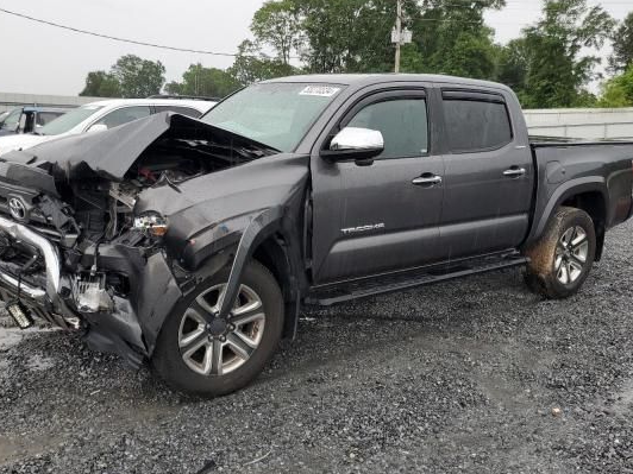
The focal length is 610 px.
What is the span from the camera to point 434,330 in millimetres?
4773

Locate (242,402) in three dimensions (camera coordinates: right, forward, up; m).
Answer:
(-0.43, 3.51, -0.95)

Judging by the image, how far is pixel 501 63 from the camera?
63021 millimetres

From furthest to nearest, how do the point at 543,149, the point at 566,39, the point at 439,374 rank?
the point at 566,39 > the point at 543,149 > the point at 439,374

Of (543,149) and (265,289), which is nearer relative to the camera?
(265,289)

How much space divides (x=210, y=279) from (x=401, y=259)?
5.11 feet

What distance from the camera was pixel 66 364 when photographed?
3.89m

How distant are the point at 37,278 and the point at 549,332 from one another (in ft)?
12.1

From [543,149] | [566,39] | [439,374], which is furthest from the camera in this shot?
[566,39]

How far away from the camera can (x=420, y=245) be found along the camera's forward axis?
4392mm

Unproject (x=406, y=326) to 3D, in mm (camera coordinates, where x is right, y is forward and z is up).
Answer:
(710, 4865, -706)

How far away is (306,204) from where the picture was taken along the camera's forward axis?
3.73 meters

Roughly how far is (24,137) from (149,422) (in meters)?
6.21

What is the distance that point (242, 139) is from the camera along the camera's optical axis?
356 cm

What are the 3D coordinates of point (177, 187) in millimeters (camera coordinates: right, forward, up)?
(-735, 3243, 265)

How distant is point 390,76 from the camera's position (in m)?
4.41

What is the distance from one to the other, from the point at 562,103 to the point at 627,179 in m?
49.4

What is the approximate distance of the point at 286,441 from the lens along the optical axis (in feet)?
10.2

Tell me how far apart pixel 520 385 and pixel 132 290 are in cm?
242

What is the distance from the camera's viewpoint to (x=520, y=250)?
539 centimetres

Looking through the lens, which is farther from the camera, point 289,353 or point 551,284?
point 551,284

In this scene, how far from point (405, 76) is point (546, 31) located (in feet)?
175

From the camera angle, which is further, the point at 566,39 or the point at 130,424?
the point at 566,39
